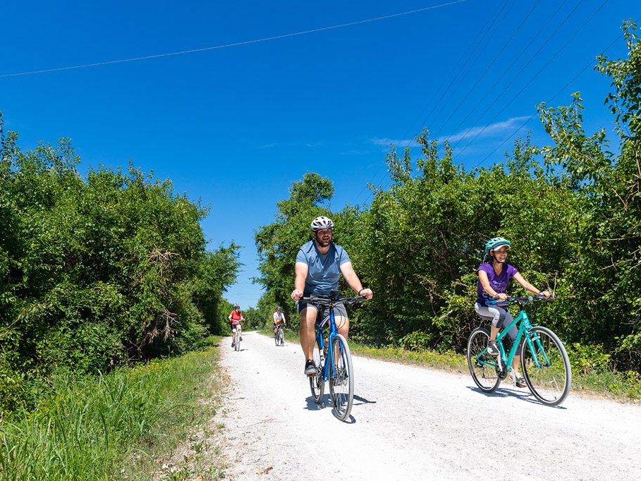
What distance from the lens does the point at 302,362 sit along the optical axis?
1260cm

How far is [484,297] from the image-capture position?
6045 millimetres

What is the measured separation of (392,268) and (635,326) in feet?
37.5

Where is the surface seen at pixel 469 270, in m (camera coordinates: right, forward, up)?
(5.54, 15.84, -1.12)

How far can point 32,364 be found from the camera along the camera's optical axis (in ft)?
41.4

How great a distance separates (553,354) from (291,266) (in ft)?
101

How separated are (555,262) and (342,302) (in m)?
8.26

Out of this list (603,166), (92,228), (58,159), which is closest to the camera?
(603,166)

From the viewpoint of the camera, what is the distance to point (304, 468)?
132 inches

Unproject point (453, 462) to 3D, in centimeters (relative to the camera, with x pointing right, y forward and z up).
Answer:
(102, 325, -170)

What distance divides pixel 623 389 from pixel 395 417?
3.24 metres

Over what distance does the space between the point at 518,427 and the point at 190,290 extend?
66.1 ft

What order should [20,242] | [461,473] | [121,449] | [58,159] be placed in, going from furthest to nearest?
1. [58,159]
2. [20,242]
3. [121,449]
4. [461,473]

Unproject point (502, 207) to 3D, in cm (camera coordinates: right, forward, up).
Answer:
(612, 1436, 111)

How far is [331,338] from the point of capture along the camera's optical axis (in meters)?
4.97

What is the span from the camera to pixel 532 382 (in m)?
5.70

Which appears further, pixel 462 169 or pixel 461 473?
pixel 462 169

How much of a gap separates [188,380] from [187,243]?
14115 millimetres

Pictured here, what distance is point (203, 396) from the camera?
7237 mm

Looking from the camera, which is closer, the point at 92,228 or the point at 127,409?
the point at 127,409

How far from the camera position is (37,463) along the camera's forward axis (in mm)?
3156

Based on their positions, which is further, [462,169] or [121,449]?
[462,169]

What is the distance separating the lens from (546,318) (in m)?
10.1
